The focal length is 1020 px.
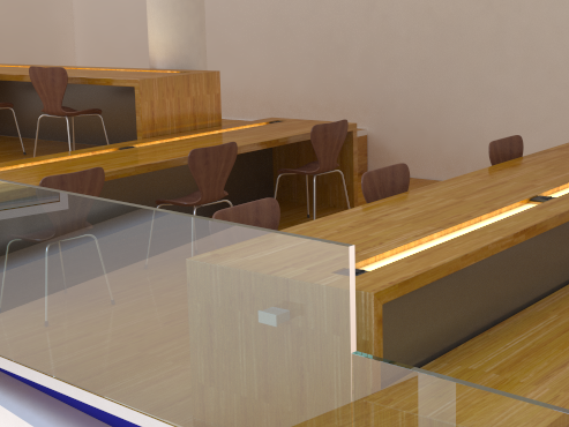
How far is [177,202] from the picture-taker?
552cm

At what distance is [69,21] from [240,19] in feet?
7.57

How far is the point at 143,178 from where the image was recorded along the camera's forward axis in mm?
6533

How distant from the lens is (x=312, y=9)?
28.4 ft

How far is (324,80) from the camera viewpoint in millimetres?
8708

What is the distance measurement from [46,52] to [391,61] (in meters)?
3.93

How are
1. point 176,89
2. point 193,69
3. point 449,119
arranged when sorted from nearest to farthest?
point 176,89 → point 193,69 → point 449,119

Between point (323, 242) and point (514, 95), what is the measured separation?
501 centimetres

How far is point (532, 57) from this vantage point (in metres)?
7.48

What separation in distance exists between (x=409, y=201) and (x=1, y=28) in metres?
6.70

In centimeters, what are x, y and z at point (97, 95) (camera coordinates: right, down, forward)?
(-144, -91, 785)

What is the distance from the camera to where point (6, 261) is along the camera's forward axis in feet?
13.9

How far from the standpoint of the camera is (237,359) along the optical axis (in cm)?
333

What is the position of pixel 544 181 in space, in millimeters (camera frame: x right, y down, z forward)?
(1198, -147, 4711)

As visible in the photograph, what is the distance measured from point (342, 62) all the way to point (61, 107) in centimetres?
274

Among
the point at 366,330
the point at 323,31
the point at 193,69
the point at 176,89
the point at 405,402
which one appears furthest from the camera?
the point at 323,31

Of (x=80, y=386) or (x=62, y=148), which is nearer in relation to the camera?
(x=80, y=386)

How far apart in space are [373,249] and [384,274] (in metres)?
0.32

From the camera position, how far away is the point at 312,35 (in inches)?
343

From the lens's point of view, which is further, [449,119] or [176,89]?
[449,119]

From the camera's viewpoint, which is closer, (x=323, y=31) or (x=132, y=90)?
(x=132, y=90)

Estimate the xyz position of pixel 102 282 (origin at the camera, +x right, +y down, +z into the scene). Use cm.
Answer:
(-67, 25, 378)

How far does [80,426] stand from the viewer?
13.8ft
